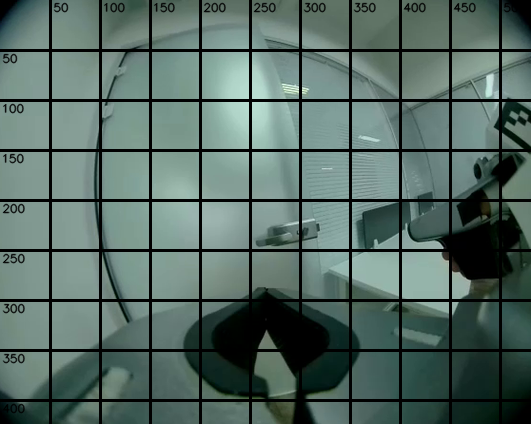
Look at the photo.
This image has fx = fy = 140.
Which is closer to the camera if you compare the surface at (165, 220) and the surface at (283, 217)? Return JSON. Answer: {"result": "surface at (165, 220)"}
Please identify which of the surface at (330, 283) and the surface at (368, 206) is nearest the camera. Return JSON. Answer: {"result": "surface at (330, 283)"}
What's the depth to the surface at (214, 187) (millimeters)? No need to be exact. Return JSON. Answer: {"result_mm": 512}
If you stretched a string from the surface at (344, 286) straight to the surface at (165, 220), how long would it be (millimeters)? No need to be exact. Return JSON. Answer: {"result_mm": 816}
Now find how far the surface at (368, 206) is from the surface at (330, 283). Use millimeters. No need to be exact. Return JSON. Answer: {"result_mm": 516}
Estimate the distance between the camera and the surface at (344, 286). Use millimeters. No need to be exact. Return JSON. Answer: {"result_mm": 584}
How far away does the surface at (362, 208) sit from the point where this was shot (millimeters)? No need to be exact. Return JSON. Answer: {"result_mm": 767}
